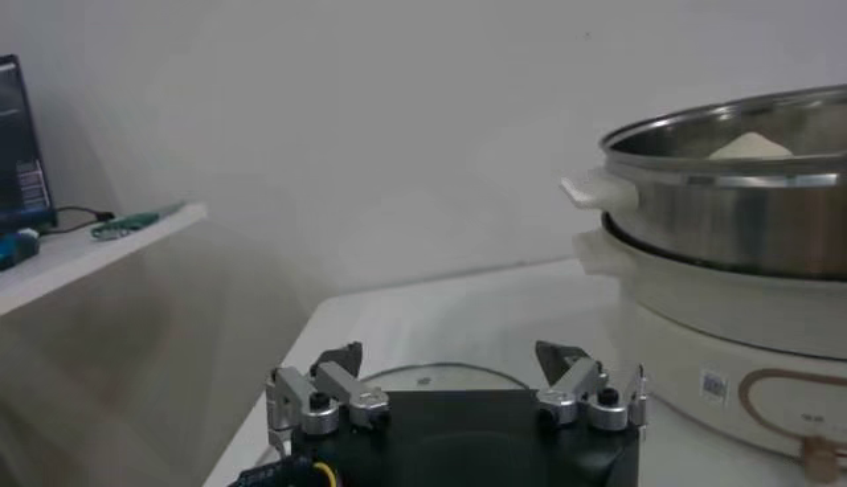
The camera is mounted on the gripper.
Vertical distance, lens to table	28.7 centimetres
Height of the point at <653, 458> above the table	0.0 centimetres
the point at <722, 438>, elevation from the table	0.0 centimetres
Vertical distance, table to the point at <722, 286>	13.3 centimetres
